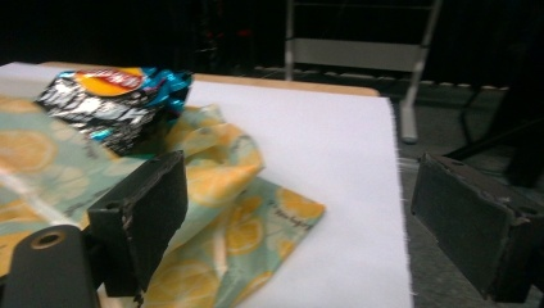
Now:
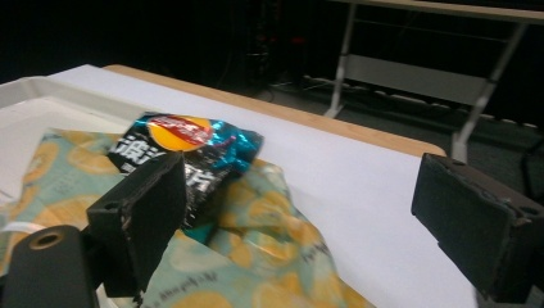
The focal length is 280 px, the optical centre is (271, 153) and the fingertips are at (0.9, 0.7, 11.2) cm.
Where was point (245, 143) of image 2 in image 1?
[177, 81]
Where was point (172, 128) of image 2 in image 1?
[100, 78]
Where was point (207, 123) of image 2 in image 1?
[137, 71]
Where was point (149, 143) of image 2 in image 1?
[76, 90]
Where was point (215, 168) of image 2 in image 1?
[148, 106]
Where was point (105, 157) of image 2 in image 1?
[29, 104]
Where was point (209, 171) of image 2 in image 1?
[143, 108]
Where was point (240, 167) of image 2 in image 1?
[175, 105]
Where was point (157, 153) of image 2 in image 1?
[86, 98]
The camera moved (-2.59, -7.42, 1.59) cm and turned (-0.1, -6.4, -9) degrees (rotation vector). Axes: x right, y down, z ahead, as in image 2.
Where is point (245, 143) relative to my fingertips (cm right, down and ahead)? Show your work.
Same point in image 1: (177, 81)
Lens distortion: small
With the camera's turn undone = (177, 81) rotated by (0.1, 6.4, 9) degrees = (222, 71)
Disparity in y = 71 − 143 = -72 px
Pixels from centre = 71 − 153 = -82 px
Depth = (focal length × move down − pixels from centre × move ahead) / disparity = (280 × (-7.42) − (-82) × 1.59) / (-72) = (-2077.6 − (-130.38)) / (-72) = -1947.22 / (-72) = 27.0 cm
Right of the camera = (x − centre x) × depth / focal length = (245 − 271) × 27.0 / 280 = -2.5 cm
Down from the camera = (y − centre y) × depth / focal length = (143 − 153) × 27.0 / 280 = -1.0 cm
From the fingertips = (right, down, depth) − fingertips = (-2.5, -1.0, 27.0) − (0.9, 0.7, 11.2) = (-3.4, -1.7, 15.8) cm
Between the fingers? no
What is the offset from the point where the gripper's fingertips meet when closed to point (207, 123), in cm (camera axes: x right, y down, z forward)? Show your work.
Same point in image 1: (137, 71)
Lens distortion: small
With the camera's turn undone = (137, 71) rotated by (0.1, 6.4, 9) degrees = (187, 57)
Disparity in y = 57 − 123 = -66 px
Pixels from centre = 57 − 153 = -96 px
Depth = (focal length × move down − pixels from centre × move ahead) / disparity = (280 × (-7.42) − (-96) × 1.59) / (-66) = (-2077.6 − (-152.64)) / (-66) = -1924.96 / (-66) = 29.2 cm
Right of the camera = (x − centre x) × depth / focal length = (207 − 271) × 29.2 / 280 = -6.7 cm
Down from the camera = (y − centre y) × depth / focal length = (123 − 153) × 29.2 / 280 = -3.1 cm
From the fingertips = (right, down, depth) − fingertips = (-6.7, -3.1, 29.2) − (0.9, 0.7, 11.2) = (-7.6, -3.8, 18.0) cm
Between the fingers? no
